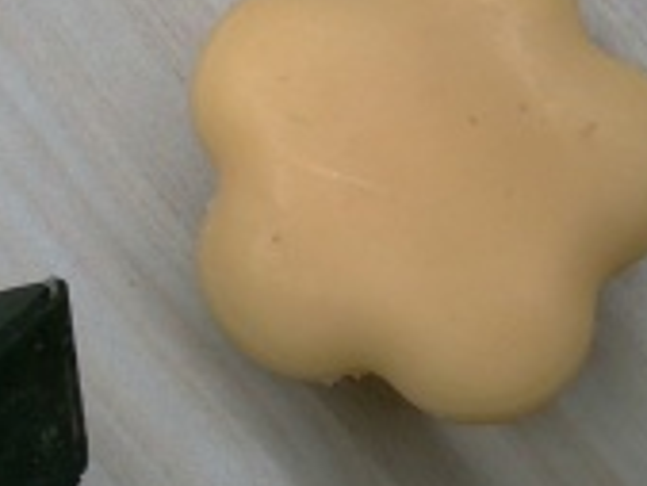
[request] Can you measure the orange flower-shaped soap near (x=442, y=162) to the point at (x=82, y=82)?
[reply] Roughly 2.8 in.
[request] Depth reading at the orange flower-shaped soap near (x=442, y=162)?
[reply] Roughly 3.8 in.
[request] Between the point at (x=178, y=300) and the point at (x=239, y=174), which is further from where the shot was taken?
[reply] The point at (x=178, y=300).
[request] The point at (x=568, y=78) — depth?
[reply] Roughly 3.8 in.
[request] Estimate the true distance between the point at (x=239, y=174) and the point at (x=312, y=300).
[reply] Roughly 0.7 in.
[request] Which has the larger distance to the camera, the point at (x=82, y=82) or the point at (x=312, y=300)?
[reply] The point at (x=82, y=82).
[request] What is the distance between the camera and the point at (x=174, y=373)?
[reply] Roughly 5.4 in.
